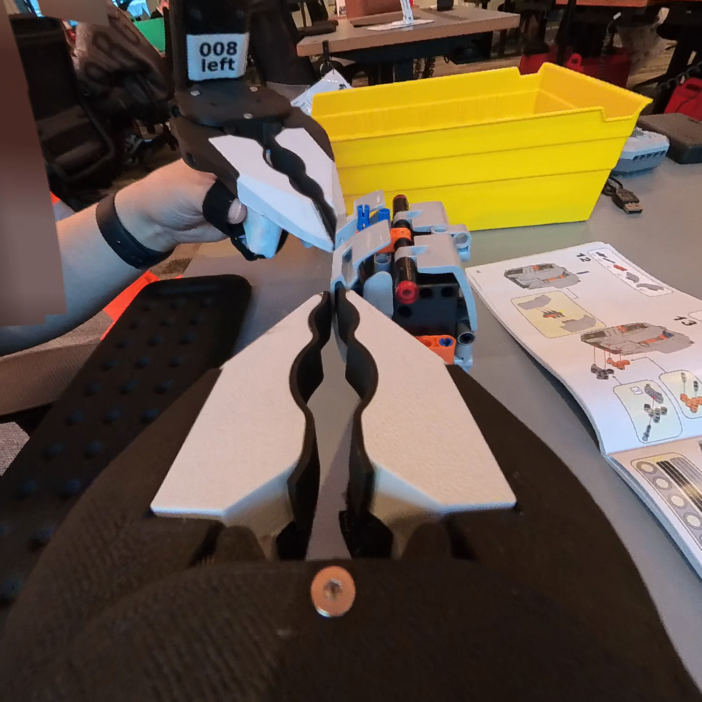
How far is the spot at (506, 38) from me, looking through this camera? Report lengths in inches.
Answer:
178.0
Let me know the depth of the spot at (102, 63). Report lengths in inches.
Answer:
84.5
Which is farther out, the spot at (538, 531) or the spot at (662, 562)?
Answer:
spot at (662, 562)
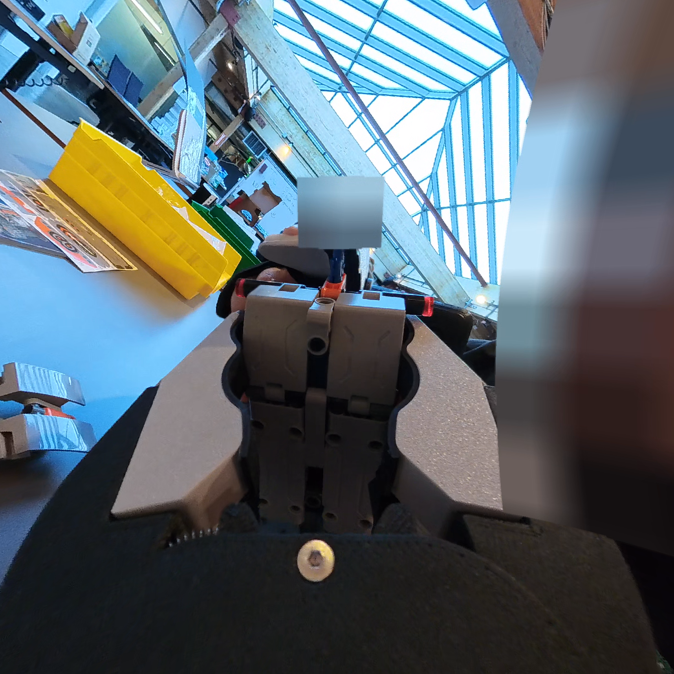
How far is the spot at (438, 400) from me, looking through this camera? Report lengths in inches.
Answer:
3.4
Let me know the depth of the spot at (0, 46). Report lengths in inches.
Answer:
146.0
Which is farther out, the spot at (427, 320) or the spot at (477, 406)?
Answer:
spot at (427, 320)
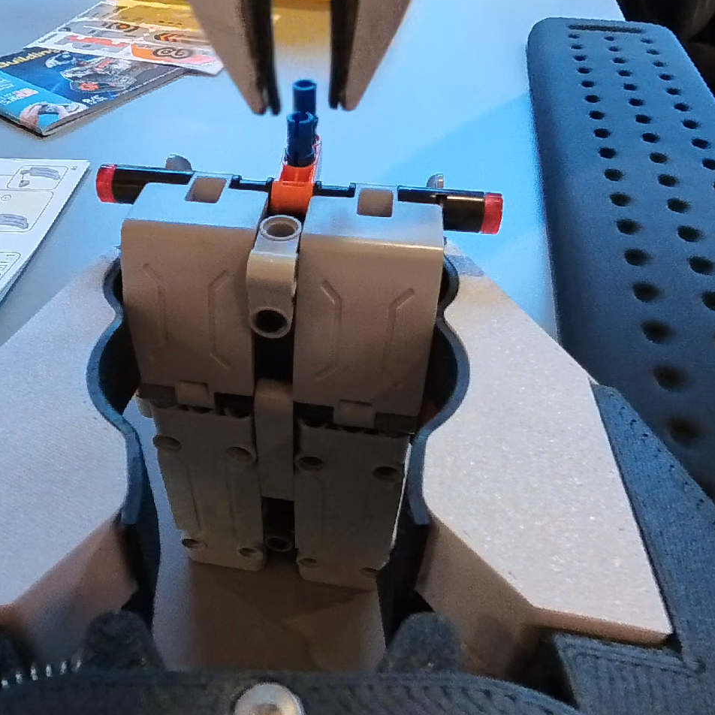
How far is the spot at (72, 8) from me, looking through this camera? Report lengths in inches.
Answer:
19.1
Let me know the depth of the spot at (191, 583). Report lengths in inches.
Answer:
6.8
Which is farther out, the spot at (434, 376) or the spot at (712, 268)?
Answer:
spot at (712, 268)
